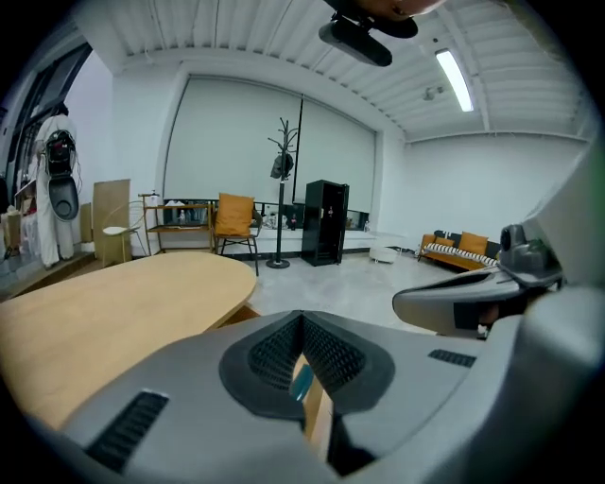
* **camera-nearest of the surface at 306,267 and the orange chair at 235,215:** The orange chair at 235,215.
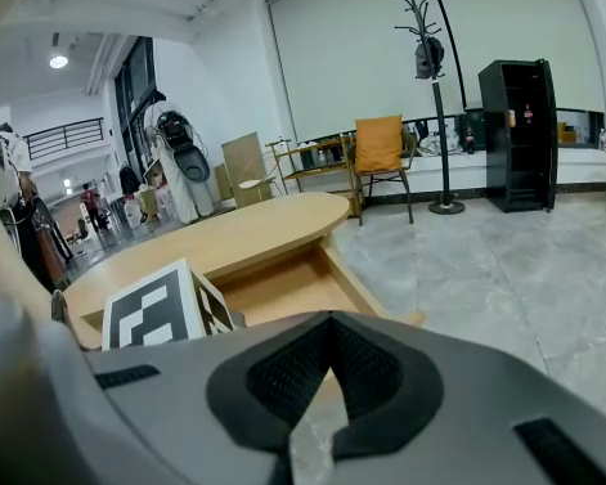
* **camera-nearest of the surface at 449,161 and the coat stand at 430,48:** The coat stand at 430,48.
